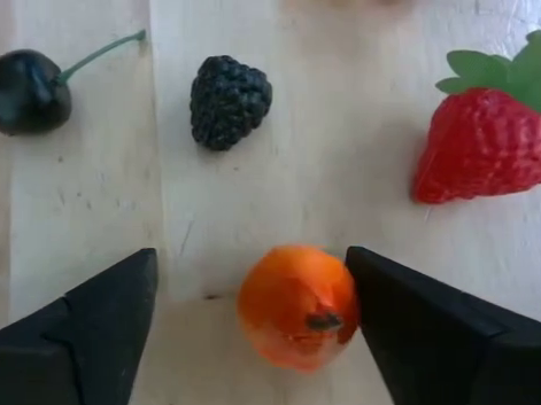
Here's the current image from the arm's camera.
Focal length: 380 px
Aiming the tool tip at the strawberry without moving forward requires 2 inches to the right and 1 inch up.
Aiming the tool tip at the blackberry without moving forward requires 0 inches to the left and 2 inches up.
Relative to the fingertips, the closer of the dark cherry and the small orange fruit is the small orange fruit.
